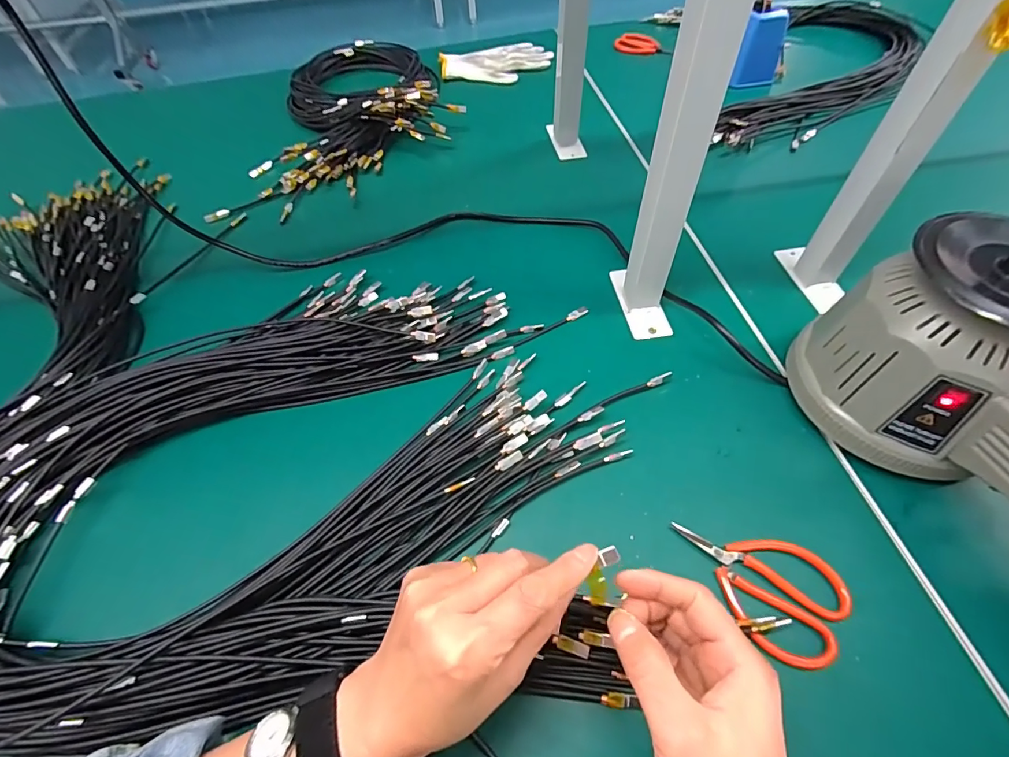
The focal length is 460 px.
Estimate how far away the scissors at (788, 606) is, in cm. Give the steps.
Edges: (678, 524), (788, 665)
Actual size across the line of sight ≈ 12.2 cm
Size in pixels = √((788 − 678)² + (665 − 524)²) = 179 px
Distance = focal length × actual size / size in pixels = 460 × 12.2 / 179 = 31.4 cm
